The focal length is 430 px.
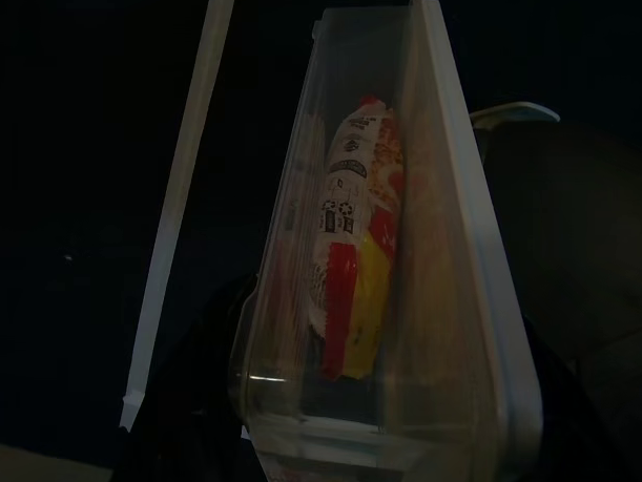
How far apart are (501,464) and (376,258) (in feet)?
0.202

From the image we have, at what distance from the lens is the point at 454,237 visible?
90 millimetres

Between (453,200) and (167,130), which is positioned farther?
(167,130)

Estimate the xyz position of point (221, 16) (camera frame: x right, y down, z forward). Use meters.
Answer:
(-0.128, -0.290, 0.551)

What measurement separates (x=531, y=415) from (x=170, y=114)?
23.43 inches

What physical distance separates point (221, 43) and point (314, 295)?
541mm

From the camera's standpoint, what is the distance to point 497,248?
82 millimetres

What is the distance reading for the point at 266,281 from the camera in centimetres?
10.1

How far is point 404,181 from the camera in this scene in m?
0.140

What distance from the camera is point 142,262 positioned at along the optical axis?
1.998 ft

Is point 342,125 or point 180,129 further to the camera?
point 180,129

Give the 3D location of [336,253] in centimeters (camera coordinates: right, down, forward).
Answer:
(0.4, 0.3, 11.6)

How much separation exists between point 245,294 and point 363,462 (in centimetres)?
4.3

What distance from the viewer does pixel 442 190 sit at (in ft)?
0.345

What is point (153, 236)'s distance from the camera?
0.605 m

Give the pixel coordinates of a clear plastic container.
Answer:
(409, 305)

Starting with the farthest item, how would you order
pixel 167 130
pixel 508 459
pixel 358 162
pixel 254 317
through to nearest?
pixel 167 130
pixel 358 162
pixel 254 317
pixel 508 459

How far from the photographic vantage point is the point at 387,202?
13.1 centimetres
